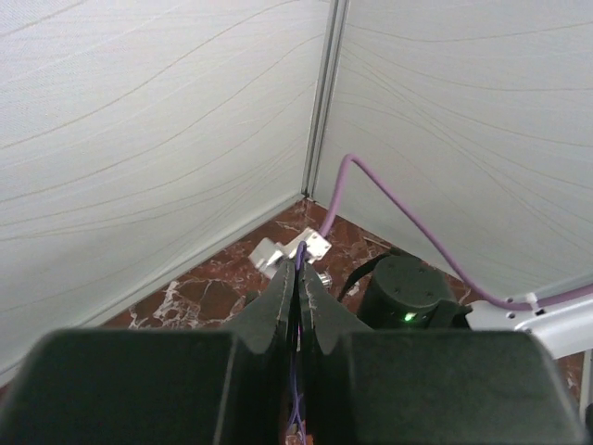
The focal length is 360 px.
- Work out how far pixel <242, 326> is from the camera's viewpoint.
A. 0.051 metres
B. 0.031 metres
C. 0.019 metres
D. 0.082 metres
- D
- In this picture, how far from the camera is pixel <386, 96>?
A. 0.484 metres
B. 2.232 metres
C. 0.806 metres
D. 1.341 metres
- C
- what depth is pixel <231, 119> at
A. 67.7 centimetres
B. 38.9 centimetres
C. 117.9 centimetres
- A
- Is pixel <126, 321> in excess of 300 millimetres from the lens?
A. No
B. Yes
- B
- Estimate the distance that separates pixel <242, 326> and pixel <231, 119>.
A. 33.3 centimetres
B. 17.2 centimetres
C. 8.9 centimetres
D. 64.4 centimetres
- D
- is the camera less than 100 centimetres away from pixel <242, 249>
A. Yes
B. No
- A
